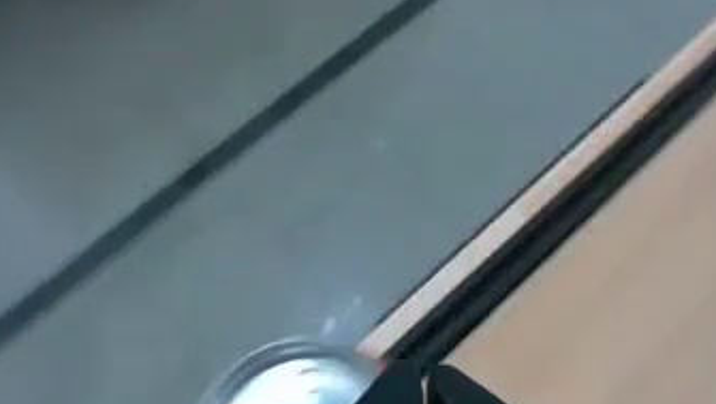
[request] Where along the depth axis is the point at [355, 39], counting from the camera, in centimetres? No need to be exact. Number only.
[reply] 179
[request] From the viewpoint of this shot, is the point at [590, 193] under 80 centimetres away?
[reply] Yes.
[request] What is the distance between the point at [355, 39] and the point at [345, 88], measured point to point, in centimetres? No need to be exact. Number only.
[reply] 17
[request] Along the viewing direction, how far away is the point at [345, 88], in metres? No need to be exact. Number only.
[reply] 1.69
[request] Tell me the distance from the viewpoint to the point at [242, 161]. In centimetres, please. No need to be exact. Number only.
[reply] 165
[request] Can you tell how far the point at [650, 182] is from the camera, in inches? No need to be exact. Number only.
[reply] 12
